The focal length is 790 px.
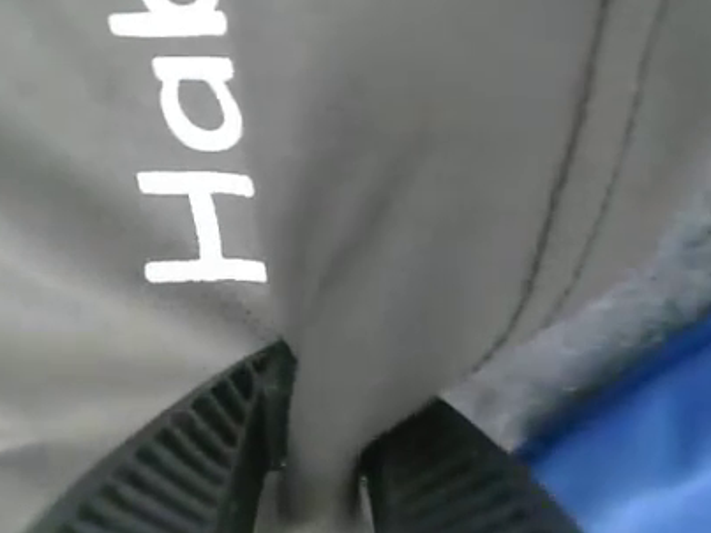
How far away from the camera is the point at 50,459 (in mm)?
165

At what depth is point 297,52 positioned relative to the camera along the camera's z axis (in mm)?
120

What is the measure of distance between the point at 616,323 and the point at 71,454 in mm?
110

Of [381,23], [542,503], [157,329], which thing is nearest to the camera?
[542,503]

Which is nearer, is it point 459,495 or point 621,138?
point 459,495

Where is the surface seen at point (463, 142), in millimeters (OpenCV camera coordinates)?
(17, -19, 123)

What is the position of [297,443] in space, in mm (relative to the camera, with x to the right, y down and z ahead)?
(-9, 28, 126)

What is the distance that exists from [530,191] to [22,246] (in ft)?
0.289

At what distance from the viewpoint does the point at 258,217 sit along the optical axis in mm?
135

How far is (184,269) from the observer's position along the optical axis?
0.465ft

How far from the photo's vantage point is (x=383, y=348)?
13.2cm

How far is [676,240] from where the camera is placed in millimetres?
133

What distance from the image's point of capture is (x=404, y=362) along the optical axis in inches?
5.24

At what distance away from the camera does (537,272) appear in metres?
0.132

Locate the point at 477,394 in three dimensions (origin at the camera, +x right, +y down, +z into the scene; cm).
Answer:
(2.4, 2.5, 15.6)

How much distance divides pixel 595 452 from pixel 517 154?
0.054 m

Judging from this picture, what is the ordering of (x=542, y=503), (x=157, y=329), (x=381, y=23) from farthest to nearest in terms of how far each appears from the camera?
(x=157, y=329) → (x=381, y=23) → (x=542, y=503)

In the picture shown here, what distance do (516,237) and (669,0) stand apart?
0.042 meters

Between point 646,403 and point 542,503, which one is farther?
point 646,403

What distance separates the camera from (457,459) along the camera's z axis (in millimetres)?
104

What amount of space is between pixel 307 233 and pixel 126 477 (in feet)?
0.170

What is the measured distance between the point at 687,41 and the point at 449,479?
0.070 m

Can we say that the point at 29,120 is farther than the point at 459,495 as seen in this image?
Yes
